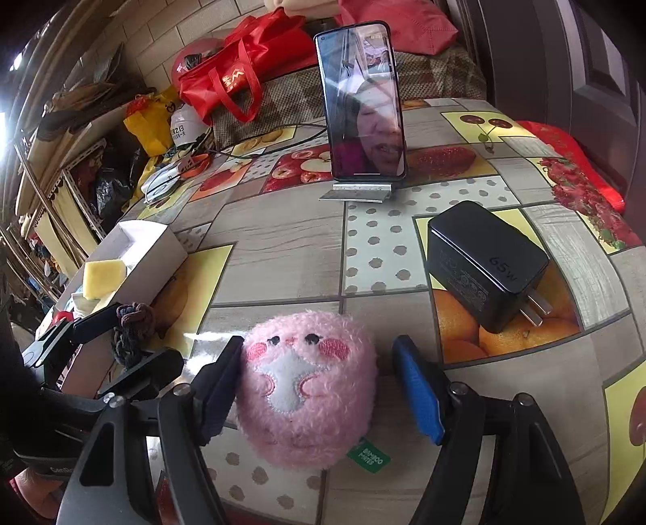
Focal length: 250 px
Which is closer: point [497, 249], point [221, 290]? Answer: point [497, 249]
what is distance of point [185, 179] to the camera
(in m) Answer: 0.480
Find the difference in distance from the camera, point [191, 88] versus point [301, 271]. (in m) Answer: 0.308
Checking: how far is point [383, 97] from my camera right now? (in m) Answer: 0.168
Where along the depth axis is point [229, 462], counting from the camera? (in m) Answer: 0.099
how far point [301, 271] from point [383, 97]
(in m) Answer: 0.163
